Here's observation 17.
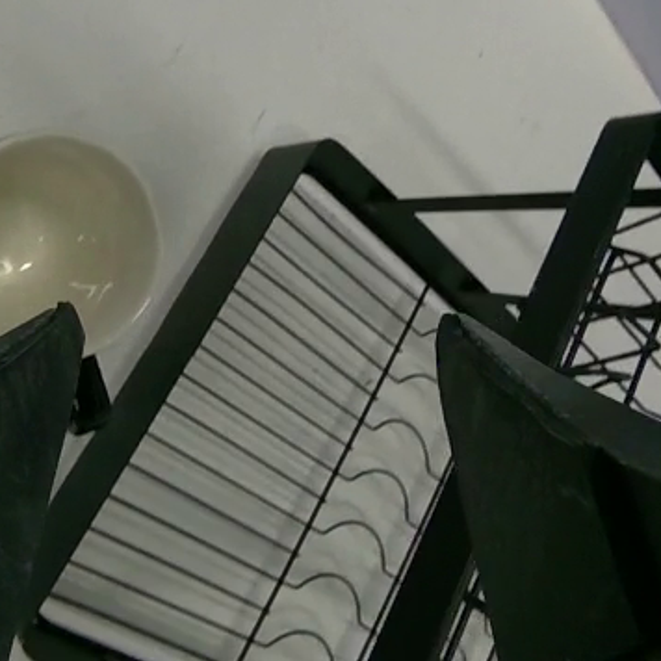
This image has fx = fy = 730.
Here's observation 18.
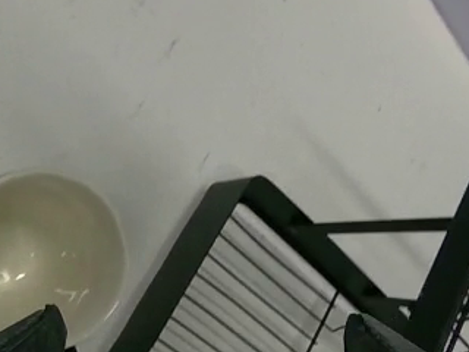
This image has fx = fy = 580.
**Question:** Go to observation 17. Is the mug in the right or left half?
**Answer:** Left.

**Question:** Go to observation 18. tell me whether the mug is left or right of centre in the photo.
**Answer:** Left.

